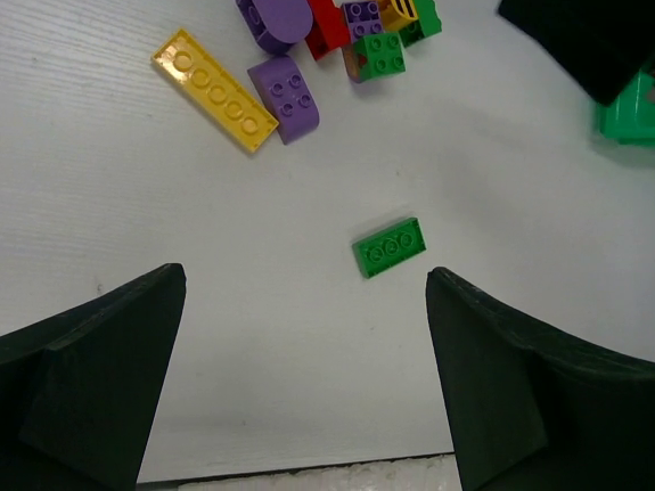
To set a block down between the green brick at (x=383, y=251) and the yellow lego at (x=185, y=60) in the image, which side of the yellow lego at (x=185, y=60) should it go on, right or left? Answer: Right
Suppose the robot is aiming for the yellow lego at (x=185, y=60) but is positioned above the red lego at (x=329, y=32) by mistake. To fix this, should it move left or right? Answer: Left
